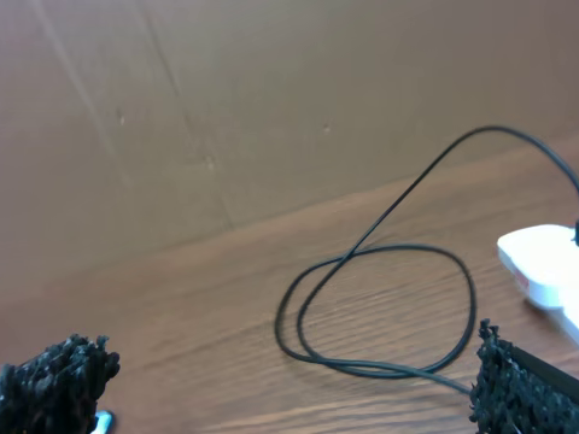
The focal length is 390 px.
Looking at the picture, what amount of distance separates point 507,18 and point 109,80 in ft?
1.842

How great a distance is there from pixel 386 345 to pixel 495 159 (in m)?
0.372

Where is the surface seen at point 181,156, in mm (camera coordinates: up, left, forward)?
(96, 169, 616)

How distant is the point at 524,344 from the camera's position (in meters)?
0.289

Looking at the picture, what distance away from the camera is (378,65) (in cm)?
54.6

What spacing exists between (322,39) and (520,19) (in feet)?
0.866

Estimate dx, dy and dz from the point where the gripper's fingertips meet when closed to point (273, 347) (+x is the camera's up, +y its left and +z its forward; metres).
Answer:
(-0.091, 0.016, 0.280)

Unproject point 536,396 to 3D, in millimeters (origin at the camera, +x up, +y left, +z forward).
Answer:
(-34, -47, 73)

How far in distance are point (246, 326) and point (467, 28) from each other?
479 mm

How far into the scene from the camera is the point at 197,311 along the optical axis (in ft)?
1.555

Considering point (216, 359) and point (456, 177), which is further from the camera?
point (456, 177)

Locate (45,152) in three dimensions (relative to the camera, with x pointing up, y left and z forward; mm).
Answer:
(103, 389, 624)

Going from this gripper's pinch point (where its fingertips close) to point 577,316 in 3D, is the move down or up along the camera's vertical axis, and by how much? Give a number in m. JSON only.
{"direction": "down", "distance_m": 0.035}

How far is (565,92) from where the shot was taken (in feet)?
1.792

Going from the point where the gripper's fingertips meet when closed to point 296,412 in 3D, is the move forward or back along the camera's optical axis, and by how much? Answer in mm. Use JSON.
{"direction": "forward", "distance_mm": 208}

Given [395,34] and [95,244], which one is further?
[95,244]

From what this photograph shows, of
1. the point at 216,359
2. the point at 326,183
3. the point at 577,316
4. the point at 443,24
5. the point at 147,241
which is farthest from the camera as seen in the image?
the point at 147,241

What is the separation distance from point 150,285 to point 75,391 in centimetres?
52.4

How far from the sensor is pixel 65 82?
1.895ft

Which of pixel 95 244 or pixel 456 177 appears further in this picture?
pixel 95 244

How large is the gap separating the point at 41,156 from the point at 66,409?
0.662 metres

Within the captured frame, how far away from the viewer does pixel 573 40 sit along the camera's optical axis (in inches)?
20.40

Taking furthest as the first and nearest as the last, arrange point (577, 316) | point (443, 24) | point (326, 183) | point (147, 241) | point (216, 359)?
point (147, 241)
point (326, 183)
point (443, 24)
point (216, 359)
point (577, 316)

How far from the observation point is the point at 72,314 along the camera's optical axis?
0.577m

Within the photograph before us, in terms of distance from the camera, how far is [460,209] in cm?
48.1

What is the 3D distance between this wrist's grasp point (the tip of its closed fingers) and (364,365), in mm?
232

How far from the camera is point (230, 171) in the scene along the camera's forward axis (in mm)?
622
